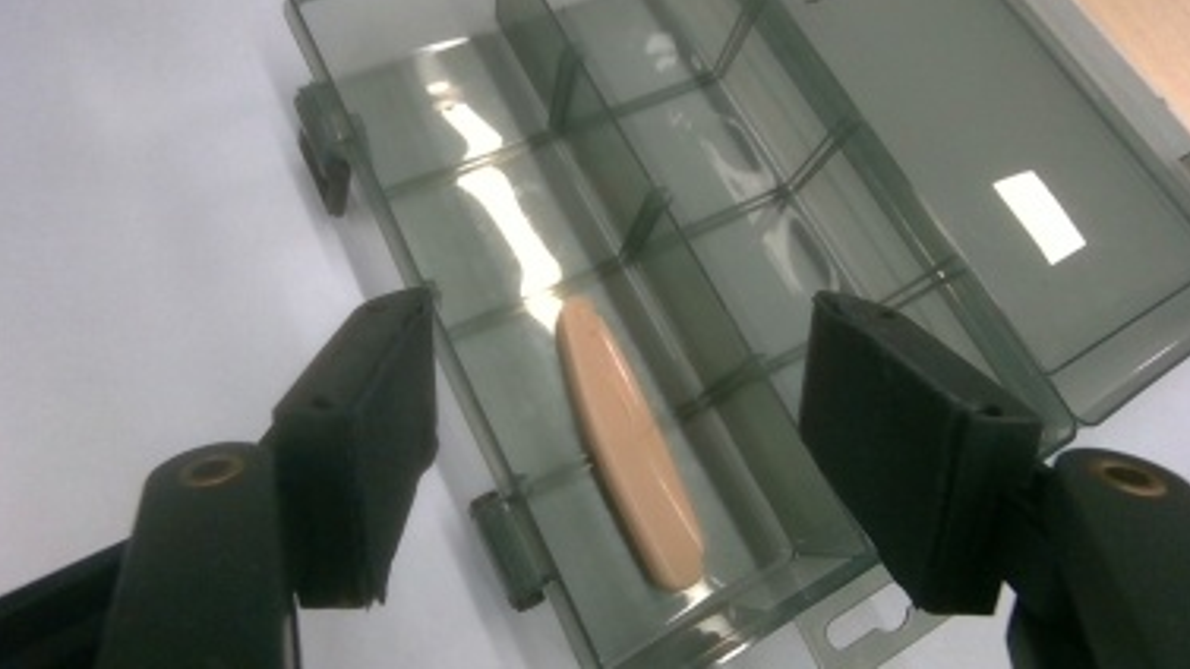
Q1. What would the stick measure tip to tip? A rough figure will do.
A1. 80 mm

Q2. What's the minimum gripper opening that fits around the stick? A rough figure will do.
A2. 20 mm

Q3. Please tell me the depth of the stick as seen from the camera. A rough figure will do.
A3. 180 mm

